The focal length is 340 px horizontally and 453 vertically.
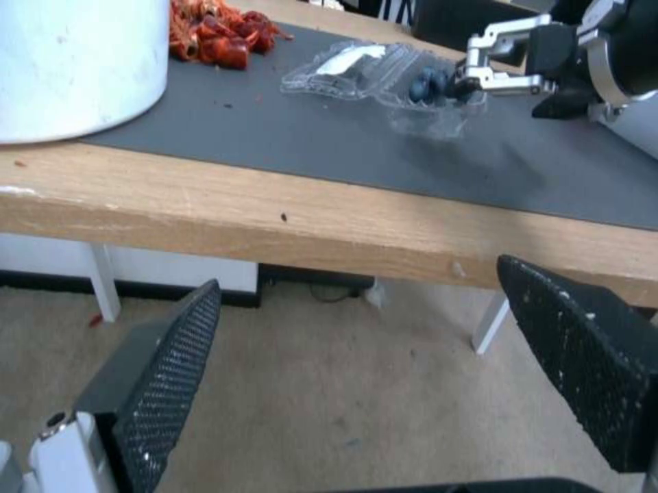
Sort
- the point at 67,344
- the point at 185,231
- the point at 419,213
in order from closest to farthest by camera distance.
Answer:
the point at 185,231, the point at 419,213, the point at 67,344

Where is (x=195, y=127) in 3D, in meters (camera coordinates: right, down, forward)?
(-0.108, -0.077, 0.270)

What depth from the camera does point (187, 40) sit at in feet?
1.157

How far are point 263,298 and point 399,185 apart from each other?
98.0cm

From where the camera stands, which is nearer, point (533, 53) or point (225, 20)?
point (533, 53)

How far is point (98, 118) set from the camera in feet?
0.754

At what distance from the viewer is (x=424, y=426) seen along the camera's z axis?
98.7 centimetres

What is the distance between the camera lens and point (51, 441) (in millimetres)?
63

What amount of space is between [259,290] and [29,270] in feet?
2.327

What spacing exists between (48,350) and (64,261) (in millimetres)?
204

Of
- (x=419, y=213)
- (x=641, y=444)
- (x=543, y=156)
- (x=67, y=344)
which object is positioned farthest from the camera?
(x=67, y=344)

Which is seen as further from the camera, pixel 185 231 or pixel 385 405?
pixel 385 405

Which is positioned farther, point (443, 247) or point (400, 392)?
point (400, 392)

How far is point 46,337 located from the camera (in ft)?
3.193

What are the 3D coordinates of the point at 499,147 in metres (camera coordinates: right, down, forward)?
(0.184, -0.085, 0.358)

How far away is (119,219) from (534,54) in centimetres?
31.3

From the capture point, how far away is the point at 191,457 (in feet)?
2.723

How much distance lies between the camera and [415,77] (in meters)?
0.414

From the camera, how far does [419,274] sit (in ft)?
0.749

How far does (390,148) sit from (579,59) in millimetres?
150

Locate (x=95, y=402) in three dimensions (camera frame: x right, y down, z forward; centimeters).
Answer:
(-4.9, 2.4, 7.0)

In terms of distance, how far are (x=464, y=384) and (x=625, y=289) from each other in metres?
0.947

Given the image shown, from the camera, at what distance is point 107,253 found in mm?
1000
